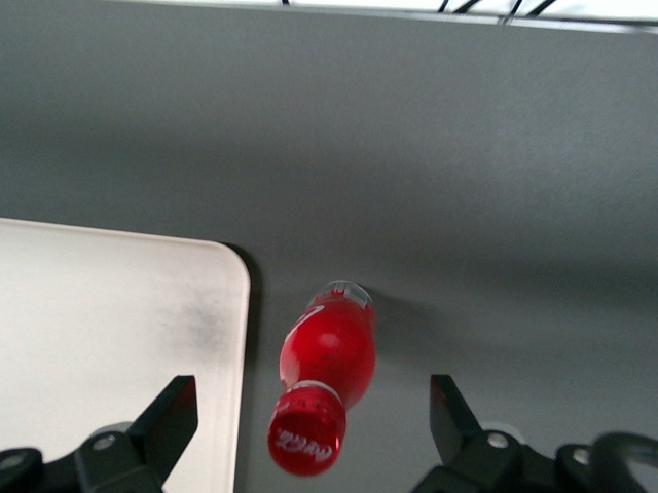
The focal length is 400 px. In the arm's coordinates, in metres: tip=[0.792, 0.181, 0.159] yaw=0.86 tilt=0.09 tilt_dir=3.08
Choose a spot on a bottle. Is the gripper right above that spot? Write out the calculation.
Bottle: at (327, 351)
Going straight down, the gripper lands at: (308, 382)
Offset right in the picture ≈ 0.005 m
Offset up in the picture ≈ 0.003 m
Picture right, in the arm's axes = (cos(yaw), sin(yaw)) = (cos(0.86), sin(0.86)) = (0.652, 0.758)
Picture up, in the arm's axes = (-sin(yaw), cos(yaw)) = (-0.758, 0.652)
Move = offset right * picture right + offset up * picture up = 0.005 * (0.652, 0.758) + 0.003 * (-0.758, 0.652) = (0.001, 0.006) m
New position = tip + move = (0.792, 0.181) + (0.001, 0.006) = (0.793, 0.187) m
Distance to move = sqrt(0.001^2 + 0.006^2) = 0.006 m
Lined up (within 0.02 m)? 0.006 < 0.02, so yes
